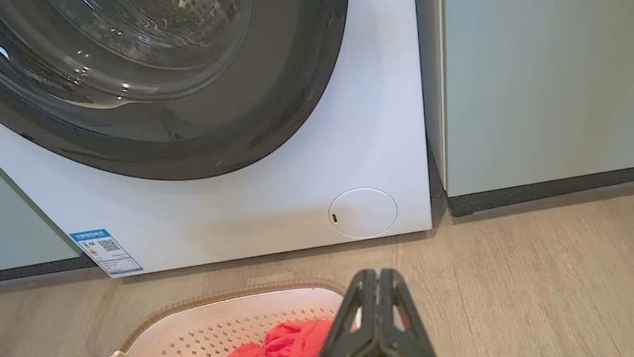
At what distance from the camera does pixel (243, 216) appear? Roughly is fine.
65 centimeters, roughly.
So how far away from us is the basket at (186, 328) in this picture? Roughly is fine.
Somewhere near 52 centimeters.
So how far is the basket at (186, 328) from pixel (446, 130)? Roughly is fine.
They're about 44 centimeters apart.
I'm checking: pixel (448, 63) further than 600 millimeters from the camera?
no
